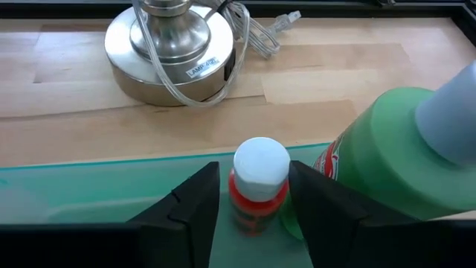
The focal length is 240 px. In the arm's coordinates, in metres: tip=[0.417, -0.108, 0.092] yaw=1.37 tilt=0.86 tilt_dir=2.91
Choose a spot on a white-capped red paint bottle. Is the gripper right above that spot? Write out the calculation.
White-capped red paint bottle: pixel (257, 185)
Where the gripper would land: (259, 173)
Offset right in the image ≈ -0.001 m
Offset up in the image ≈ -0.006 m
Image right, in the arm's axes = (cos(yaw), sin(yaw)) = (cos(1.37), sin(1.37)) = (0.199, 0.980)
Image up, in the arm's axes = (-sin(yaw), cos(yaw)) = (-0.980, 0.199)
Move = offset right · image right + offset up · image up = -0.001 · (0.199, 0.980) + (-0.006) · (-0.980, 0.199) = (0.006, -0.002) m
Goal = tip + move = (0.417, -0.108) + (0.006, -0.002) = (0.423, -0.110) m
Length of the move = √(0.006² + (-0.002)²) = 0.006 m
Lined up (within 0.02 m)? 0.006 < 0.02, so yes
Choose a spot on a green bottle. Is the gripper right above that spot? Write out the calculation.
Green bottle: pixel (387, 152)
Where the gripper would land: (259, 173)
Offset right in the image ≈ 0.040 m
Offset up in the image ≈ -0.003 m
Image right, in the arm's axes = (cos(yaw), sin(yaw)) = (cos(1.37), sin(1.37)) = (0.199, 0.980)
Image up, in the arm's axes = (-sin(yaw), cos(yaw)) = (-0.980, 0.199)
Move = offset right · image right + offset up · image up = 0.040 · (0.199, 0.980) + (-0.003) · (-0.980, 0.199) = (0.011, 0.039) m
Goal = tip + move = (0.417, -0.108) + (0.011, 0.039) = (0.428, -0.069) m
Length of the move = √(0.011² + 0.039²) = 0.041 m
Lined up (within 0.02 m)? 0.041 ≥ 0.02, so no
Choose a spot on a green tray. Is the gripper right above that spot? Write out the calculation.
Green tray: pixel (88, 189)
Where the gripper would land: (259, 173)
Offset right in the image ≈ -0.128 m
Offset up in the image ≈ 0.016 m, after correcting for the viewing angle (in raw pixels, the point is below the landing spot)
Image right, in the arm's axes = (cos(yaw), sin(yaw)) = (cos(1.37), sin(1.37)) = (0.199, 0.980)
Image up, in the arm's axes = (-sin(yaw), cos(yaw)) = (-0.980, 0.199)
Move = offset right · image right + offset up · image up = -0.128 · (0.199, 0.980) + 0.016 · (-0.980, 0.199) = (-0.041, -0.122) m
Goal = tip + move = (0.417, -0.108) + (-0.041, -0.122) = (0.376, -0.230) m
Length of the move = √((-0.041)² + (-0.122)²) = 0.129 m
Lined up (within 0.02 m)? 0.129 ≥ 0.02, so no
